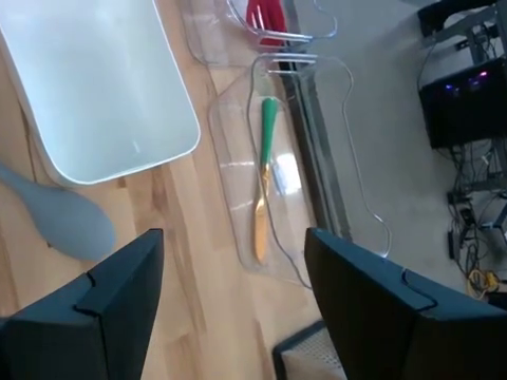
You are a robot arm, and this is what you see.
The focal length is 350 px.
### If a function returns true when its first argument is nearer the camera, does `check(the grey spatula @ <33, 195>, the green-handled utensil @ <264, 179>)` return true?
Yes

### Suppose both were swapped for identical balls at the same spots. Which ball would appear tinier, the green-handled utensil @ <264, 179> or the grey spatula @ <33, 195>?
The green-handled utensil

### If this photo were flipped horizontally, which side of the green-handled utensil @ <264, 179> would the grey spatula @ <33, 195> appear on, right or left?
Right

